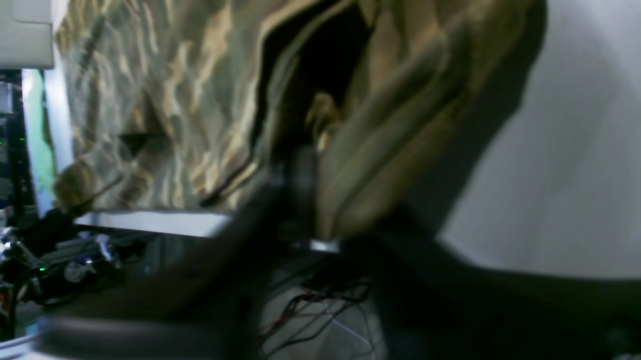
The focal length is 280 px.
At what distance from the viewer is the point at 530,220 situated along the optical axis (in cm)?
9.2

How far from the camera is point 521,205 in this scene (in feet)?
0.303

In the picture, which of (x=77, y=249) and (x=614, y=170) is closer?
(x=614, y=170)

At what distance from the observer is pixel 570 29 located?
8.4cm

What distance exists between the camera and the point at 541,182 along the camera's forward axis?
93mm

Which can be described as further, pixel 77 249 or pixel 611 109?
pixel 77 249

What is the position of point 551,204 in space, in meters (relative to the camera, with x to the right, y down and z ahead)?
(0.078, 0.008, 0.092)

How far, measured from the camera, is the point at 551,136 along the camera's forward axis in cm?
9.0

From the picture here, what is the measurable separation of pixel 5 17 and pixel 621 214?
92.6cm

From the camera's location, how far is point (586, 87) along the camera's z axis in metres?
0.083

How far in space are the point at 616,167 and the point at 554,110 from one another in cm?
2.4

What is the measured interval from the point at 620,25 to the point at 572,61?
0.013 meters

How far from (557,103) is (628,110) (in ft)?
0.055

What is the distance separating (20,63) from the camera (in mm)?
561

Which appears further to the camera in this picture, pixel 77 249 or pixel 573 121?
pixel 77 249

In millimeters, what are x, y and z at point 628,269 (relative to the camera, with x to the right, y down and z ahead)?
(91, 26, 80)

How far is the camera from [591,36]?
8.1 centimetres

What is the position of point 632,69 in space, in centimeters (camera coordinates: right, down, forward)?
(8.8, -3.2, 7.6)

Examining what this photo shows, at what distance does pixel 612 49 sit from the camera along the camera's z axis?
78 mm

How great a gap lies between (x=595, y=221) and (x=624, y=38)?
0.178 feet
